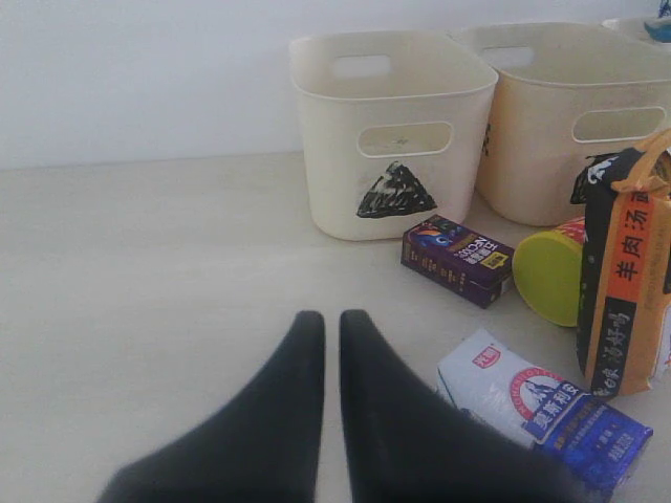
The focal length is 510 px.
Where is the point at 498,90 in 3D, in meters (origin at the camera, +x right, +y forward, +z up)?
(0.144, 0.453, 0.120)

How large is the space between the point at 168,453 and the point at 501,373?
254 mm

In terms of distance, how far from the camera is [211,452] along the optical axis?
60 millimetres

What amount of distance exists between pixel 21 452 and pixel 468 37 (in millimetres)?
577

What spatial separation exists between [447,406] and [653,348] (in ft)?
0.86

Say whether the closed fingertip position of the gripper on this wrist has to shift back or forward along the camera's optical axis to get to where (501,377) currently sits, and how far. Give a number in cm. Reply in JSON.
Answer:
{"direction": "forward", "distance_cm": 16.1}

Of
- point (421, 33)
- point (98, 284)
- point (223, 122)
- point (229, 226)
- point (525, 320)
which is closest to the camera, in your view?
point (525, 320)

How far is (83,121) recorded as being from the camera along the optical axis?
0.63 meters

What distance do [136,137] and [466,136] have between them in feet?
1.37

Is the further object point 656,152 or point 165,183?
point 165,183

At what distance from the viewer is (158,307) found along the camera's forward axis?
0.41 meters

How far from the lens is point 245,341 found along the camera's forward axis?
37.6cm

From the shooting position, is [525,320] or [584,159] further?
[584,159]

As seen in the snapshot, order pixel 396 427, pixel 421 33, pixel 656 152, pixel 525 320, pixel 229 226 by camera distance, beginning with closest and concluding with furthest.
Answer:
pixel 396 427
pixel 656 152
pixel 525 320
pixel 229 226
pixel 421 33

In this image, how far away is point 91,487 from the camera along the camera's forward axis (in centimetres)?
28.3

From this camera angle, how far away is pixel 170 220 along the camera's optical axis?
531 millimetres

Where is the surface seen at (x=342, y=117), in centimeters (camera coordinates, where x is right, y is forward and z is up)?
(0.7, 40.6, 8.7)

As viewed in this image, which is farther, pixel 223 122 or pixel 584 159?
pixel 223 122

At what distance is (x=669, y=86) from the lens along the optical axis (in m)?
0.41

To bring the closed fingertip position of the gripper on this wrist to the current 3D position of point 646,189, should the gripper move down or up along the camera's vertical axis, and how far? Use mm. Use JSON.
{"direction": "up", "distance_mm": 50}

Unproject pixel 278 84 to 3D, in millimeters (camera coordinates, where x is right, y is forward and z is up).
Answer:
(-67, 632, 176)

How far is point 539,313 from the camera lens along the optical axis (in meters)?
0.39

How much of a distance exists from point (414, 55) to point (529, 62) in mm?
151

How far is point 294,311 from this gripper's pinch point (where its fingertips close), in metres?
0.29

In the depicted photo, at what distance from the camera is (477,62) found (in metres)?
0.49

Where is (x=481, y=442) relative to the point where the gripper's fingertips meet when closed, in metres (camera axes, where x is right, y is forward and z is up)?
(0.016, -0.057, 0.006)

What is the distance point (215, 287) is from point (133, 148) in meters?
0.31
